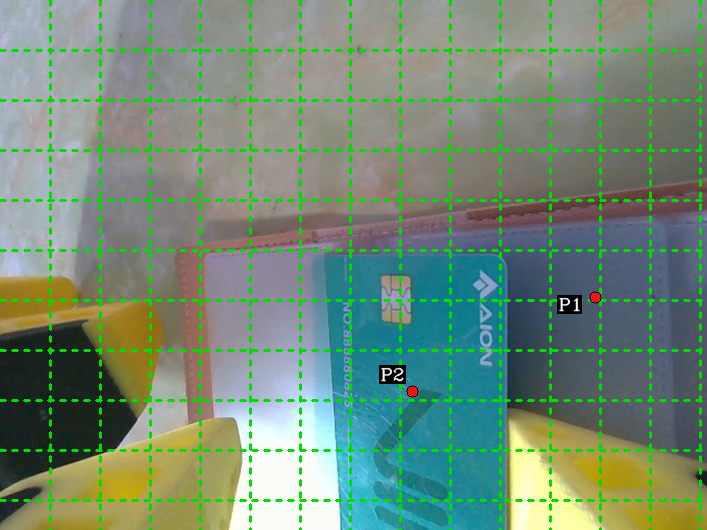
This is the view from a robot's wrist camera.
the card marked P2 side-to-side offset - right 0.4in
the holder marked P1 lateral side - right
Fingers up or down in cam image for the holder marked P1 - up
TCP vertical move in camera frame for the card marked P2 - up
